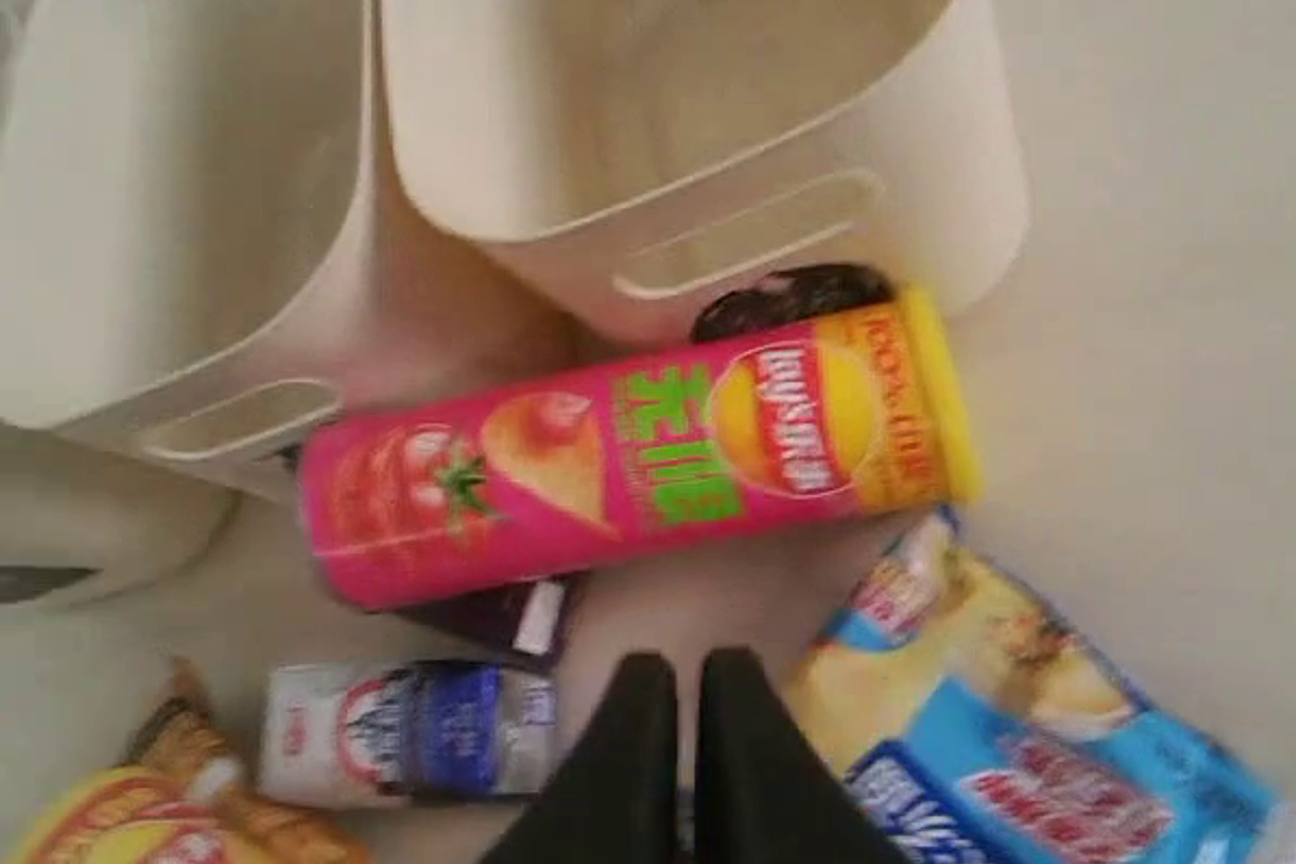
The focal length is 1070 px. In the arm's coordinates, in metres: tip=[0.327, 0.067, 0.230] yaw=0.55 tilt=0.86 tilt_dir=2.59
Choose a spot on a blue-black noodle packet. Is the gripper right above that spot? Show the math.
Blue-black noodle packet: pixel (1040, 791)
Where the gripper would land: (1013, 814)
Gap right in the picture ≈ 0.007 m
Gap up in the picture ≈ 0.006 m
Picture right, in the arm's axes = (cos(yaw), sin(yaw)) = (cos(0.55), sin(0.55)) = (0.853, 0.523)
Picture up, in the arm's axes = (-sin(yaw), cos(yaw)) = (-0.523, 0.853)
Move = gap right × picture right + gap up × picture up = 0.007 × (0.853, 0.523) + 0.006 × (-0.523, 0.853) = (0.003, 0.009) m
Goal = tip + move = (0.327, 0.067) + (0.003, 0.009) = (0.330, 0.076) m
Length of the move = √(0.003² + 0.009²) = 0.009 m
Lined up (within 0.02 m)? 0.009 < 0.02, so yes
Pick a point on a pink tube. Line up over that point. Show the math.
Pink tube: pixel (632, 476)
Where the gripper would land: (1013, 814)
Gap right in the picture ≈ -0.093 m
Gap up in the picture ≈ 0.093 m
Picture right, in the arm's axes = (cos(yaw), sin(yaw)) = (cos(0.55), sin(0.55)) = (0.853, 0.523)
Picture up, in the arm's axes = (-sin(yaw), cos(yaw)) = (-0.523, 0.853)
Move = gap right × picture right + gap up × picture up = -0.093 × (0.853, 0.523) + 0.093 × (-0.523, 0.853) = (-0.128, 0.031) m
Goal = tip + move = (0.327, 0.067) + (-0.128, 0.031) = (0.199, 0.098) m
Length of the move = √((-0.128)² + 0.031²) = 0.132 m
Lined up to begin with (within 0.02 m)? 0.132 ≥ 0.02, so no
